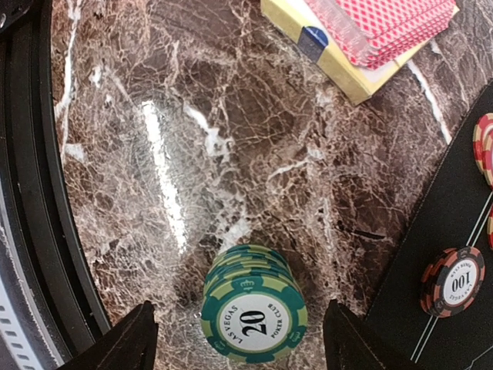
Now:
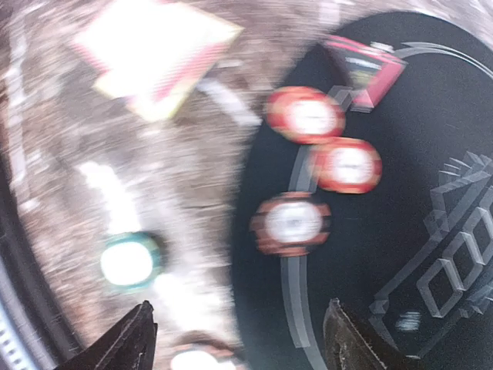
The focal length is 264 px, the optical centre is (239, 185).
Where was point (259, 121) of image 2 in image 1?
[450, 138]
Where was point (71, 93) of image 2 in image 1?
out of view
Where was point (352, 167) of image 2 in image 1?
out of view
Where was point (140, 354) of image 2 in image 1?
on the gripper
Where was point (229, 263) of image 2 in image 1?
[368, 311]
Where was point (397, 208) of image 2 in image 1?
out of view
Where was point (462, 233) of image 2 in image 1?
out of view
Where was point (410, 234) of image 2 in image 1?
out of view
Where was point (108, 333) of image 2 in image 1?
on the gripper
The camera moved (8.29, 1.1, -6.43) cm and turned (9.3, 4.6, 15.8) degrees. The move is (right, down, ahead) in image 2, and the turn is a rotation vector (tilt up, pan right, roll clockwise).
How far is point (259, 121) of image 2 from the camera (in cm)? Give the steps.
Same point in image 1: (450, 138)
Lens distortion: too large to triangulate
Depth ≈ 18.7 cm
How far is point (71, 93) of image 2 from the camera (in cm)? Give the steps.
Same point in image 1: out of view, so can't triangulate
Depth ≈ 19.0 cm
